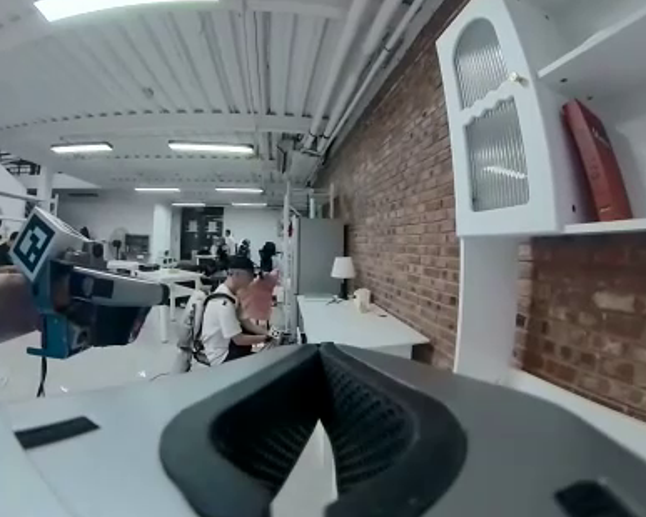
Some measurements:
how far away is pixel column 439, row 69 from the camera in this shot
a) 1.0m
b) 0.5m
a
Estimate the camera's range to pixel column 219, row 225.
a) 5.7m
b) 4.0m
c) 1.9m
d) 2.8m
b
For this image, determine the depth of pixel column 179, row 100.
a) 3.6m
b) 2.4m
b
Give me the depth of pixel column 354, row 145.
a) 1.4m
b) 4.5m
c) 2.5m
c
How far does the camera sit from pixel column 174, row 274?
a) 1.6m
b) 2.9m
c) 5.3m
b
